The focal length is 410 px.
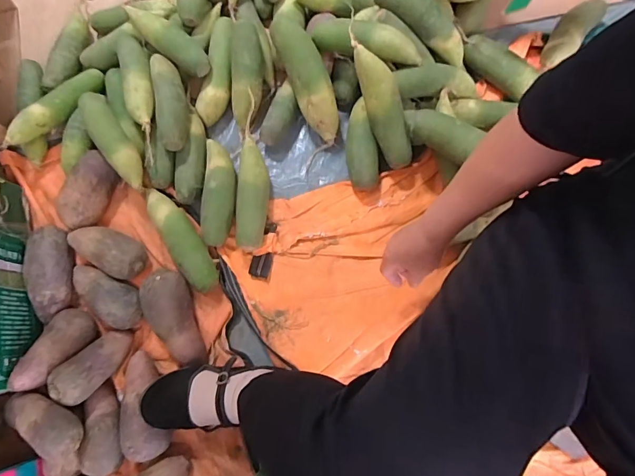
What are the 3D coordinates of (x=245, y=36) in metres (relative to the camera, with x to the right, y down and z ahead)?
(-0.136, -0.377, 0.751)

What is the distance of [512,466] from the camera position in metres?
0.282

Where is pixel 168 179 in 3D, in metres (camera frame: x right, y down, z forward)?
(-0.278, -0.108, 0.734)

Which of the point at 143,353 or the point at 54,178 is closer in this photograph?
the point at 143,353

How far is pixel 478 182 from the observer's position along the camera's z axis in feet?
1.388

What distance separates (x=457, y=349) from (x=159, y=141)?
60.6cm

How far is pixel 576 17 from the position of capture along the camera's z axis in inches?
32.29

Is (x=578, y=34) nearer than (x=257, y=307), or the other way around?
(x=257, y=307)

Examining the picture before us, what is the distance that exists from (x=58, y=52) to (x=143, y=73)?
0.207 meters

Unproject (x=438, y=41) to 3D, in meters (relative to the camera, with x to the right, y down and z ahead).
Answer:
(0.215, -0.354, 0.754)

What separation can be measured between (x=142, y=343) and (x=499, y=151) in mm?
625

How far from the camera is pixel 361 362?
67.6cm

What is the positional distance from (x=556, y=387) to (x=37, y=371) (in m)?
0.665

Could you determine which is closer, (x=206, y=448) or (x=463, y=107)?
(x=206, y=448)

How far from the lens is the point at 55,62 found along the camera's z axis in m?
0.765

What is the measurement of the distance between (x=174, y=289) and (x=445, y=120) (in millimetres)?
517

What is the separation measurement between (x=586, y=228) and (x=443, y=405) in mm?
183

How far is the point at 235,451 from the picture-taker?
2.077 ft

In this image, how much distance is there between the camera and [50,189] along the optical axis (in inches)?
29.71

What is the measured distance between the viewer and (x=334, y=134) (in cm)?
76.2

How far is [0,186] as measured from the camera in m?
0.664
